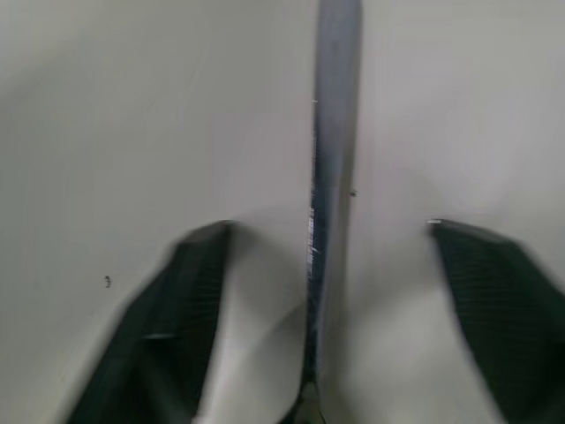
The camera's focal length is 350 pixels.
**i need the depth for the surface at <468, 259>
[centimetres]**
8.0

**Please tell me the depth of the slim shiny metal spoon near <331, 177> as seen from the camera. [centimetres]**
10.3

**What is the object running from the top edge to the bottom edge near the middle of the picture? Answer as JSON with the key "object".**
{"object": "slim shiny metal strip, perhaps a utensil handle"}

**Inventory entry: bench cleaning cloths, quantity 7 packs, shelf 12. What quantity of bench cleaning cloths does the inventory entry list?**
The entry lists 7 packs of bench cleaning cloths.

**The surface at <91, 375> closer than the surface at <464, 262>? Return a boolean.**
True

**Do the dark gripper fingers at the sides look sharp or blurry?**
They look blurry.

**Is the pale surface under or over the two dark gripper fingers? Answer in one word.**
Under

